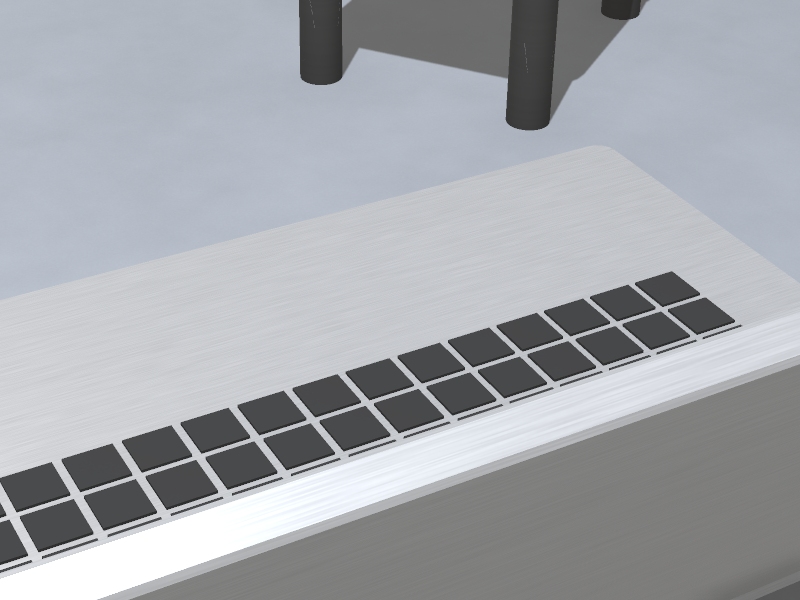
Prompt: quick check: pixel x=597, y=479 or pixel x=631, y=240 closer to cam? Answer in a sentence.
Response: Comparing how far pixel x=597, y=479 and pixel x=631, y=240 are from the camera, the nearer is pixel x=597, y=479.

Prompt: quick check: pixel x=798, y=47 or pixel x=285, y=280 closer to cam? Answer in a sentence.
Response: Comparing how far pixel x=798, y=47 and pixel x=285, y=280 are from the camera, the nearer is pixel x=285, y=280.

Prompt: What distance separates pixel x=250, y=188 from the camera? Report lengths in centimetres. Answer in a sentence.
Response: Pixel x=250, y=188 appears at a camera distance of 65.1 cm.

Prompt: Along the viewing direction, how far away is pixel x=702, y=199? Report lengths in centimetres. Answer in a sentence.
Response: Seen from the camera, pixel x=702, y=199 lies at a depth of 65.0 cm.

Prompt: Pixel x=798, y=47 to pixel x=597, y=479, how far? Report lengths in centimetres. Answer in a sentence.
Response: The distance of pixel x=798, y=47 from pixel x=597, y=479 is about 57.2 cm.

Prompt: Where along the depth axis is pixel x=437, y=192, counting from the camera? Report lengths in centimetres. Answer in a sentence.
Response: In camera coordinates, pixel x=437, y=192 has a depth of 62.7 cm.

